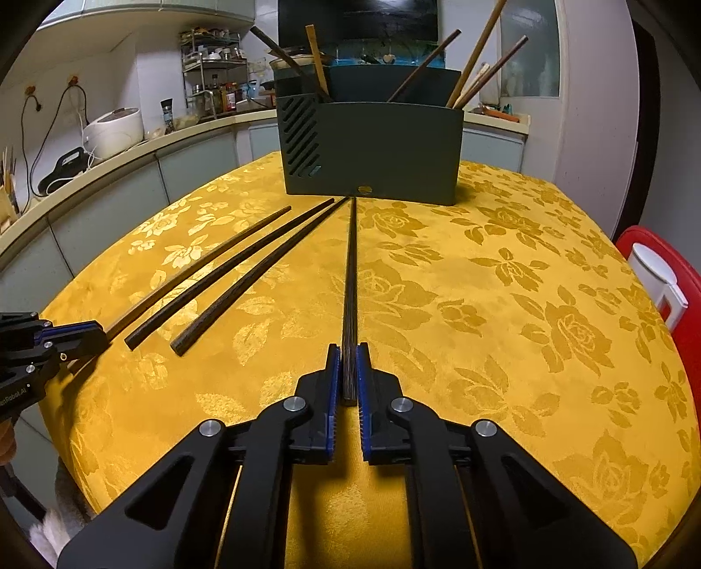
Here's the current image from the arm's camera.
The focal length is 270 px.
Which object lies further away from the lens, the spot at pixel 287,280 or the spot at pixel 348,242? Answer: Probably the spot at pixel 348,242.
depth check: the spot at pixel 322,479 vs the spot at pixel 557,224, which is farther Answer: The spot at pixel 557,224 lies farther out.
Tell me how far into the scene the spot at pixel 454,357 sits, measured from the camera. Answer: Depth: 0.130 meters.
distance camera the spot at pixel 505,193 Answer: Depth: 0.333 meters.
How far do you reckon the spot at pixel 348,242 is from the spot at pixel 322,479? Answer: My estimate is 0.175 meters.
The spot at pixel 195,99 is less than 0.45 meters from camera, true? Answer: no
